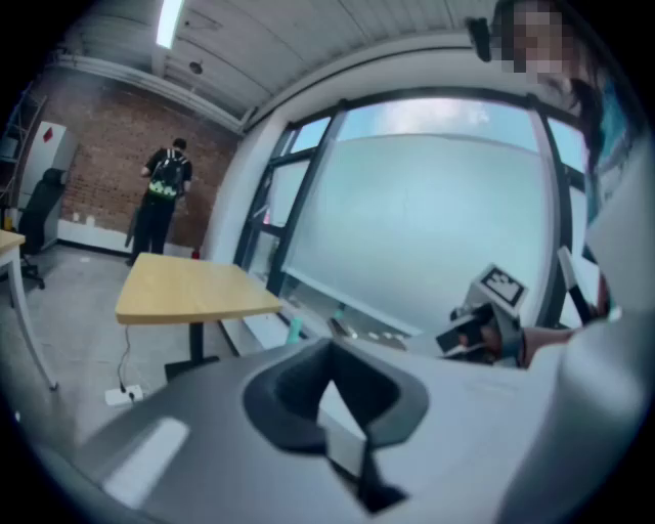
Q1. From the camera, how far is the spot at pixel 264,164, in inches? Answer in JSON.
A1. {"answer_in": 71.0}

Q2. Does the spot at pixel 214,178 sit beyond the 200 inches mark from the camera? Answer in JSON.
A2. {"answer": false}

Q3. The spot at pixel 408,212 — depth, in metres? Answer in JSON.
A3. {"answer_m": 0.859}

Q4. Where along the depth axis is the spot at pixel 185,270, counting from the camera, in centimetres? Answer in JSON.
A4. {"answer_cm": 61.3}

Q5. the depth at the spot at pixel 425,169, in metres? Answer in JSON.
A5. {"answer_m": 0.814}

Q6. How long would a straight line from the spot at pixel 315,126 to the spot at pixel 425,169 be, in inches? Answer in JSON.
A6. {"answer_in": 63.0}

